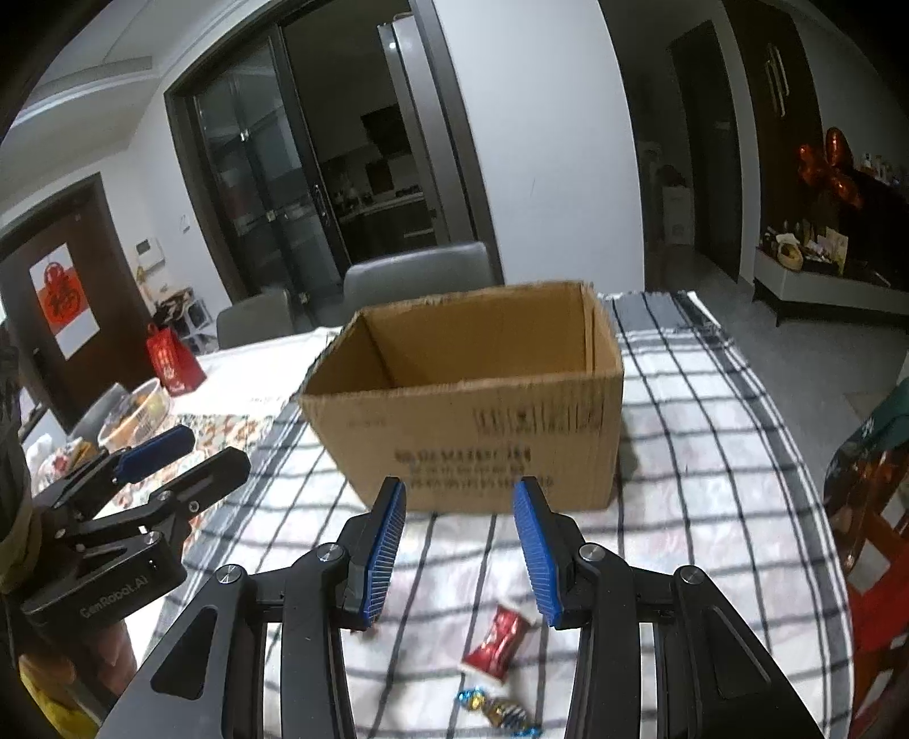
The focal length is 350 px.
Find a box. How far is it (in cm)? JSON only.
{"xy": [459, 393], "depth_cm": 21.1}
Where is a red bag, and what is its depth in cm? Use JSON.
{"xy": [178, 370], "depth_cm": 69.5}
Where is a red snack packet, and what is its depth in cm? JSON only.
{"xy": [490, 660], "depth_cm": 18.7}
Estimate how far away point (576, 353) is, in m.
0.342
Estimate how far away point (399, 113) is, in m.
2.603
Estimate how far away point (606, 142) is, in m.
0.938
